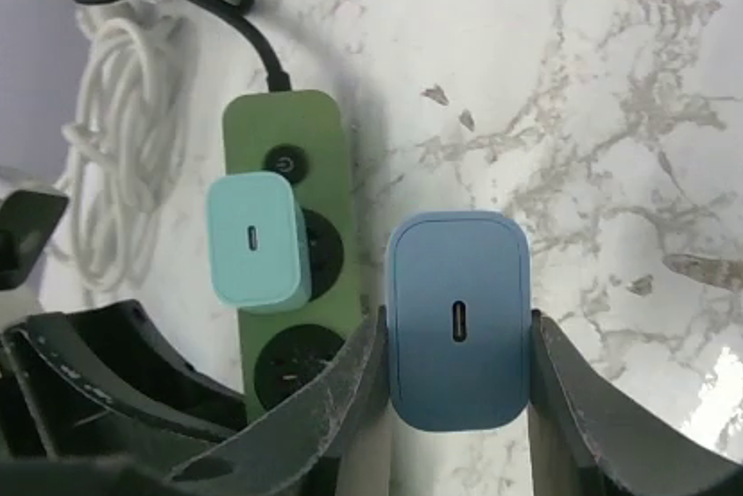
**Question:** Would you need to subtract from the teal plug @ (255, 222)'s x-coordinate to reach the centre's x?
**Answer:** No

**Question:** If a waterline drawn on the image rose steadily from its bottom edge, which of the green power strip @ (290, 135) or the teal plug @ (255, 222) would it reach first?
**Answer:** The teal plug

